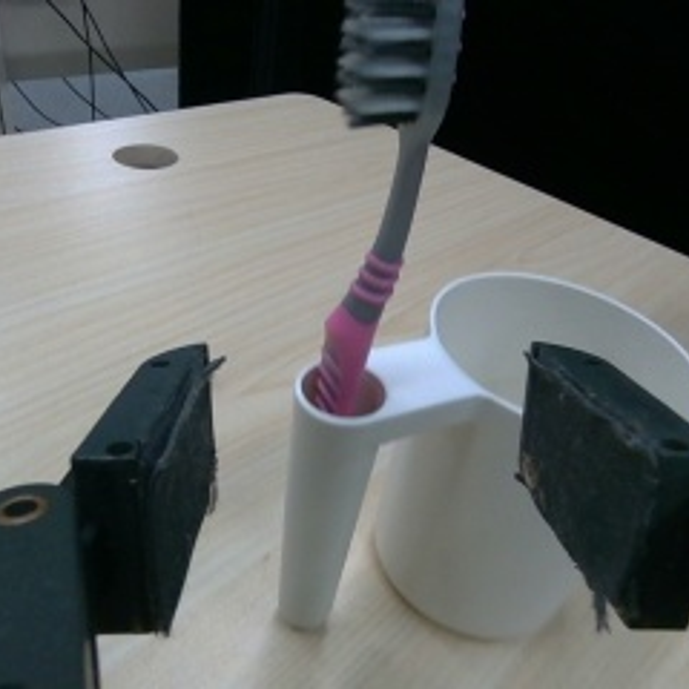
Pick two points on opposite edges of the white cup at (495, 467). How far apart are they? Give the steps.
Physical size ~ 11.6 cm
Edge pixels: (485, 638), (507, 274)
Apparent size = sqrt((507 - 485)**2 + (638 - 274)**2) = 365 px
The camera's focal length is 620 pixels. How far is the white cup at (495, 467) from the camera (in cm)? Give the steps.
Distance = focal length * physical size / apparent size = 620 * 11.6 / 365 = 19.7 cm
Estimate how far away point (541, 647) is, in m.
0.203
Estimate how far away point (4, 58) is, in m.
1.436
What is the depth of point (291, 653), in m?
0.190
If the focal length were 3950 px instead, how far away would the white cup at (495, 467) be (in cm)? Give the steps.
Distance = focal length * physical size / apparent size = 3950 * 11.6 / 365 = 125.5 cm
